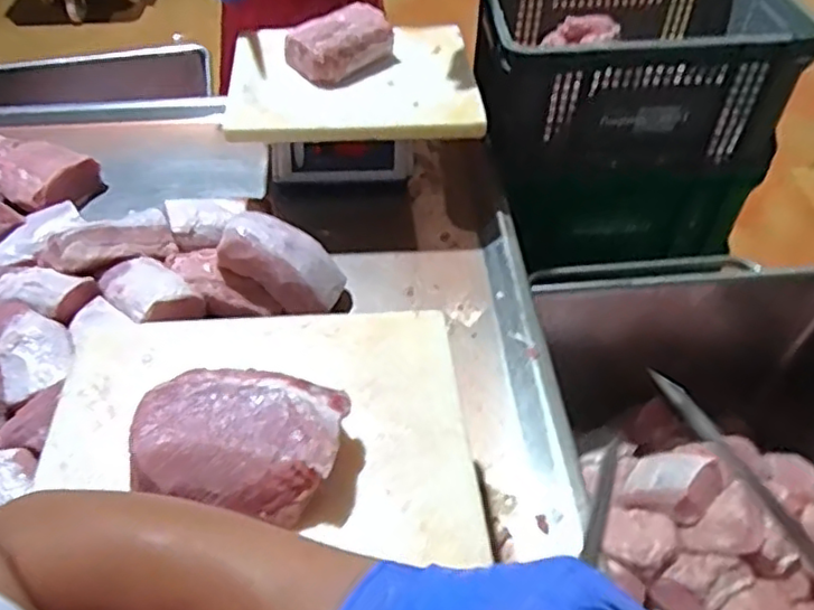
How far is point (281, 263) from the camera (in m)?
0.908
